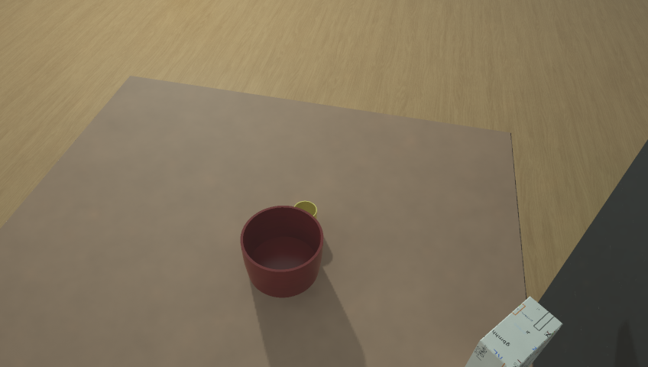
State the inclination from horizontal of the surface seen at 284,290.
Roughly 85°.
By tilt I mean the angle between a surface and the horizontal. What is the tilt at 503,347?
Roughly 0°.
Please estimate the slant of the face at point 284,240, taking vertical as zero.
Roughly 88°.
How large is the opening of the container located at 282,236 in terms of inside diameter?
Roughly 9.1cm.
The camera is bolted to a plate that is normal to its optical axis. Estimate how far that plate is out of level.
Roughly 44°.
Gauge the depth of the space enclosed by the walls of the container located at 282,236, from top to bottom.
Roughly 5.5cm.
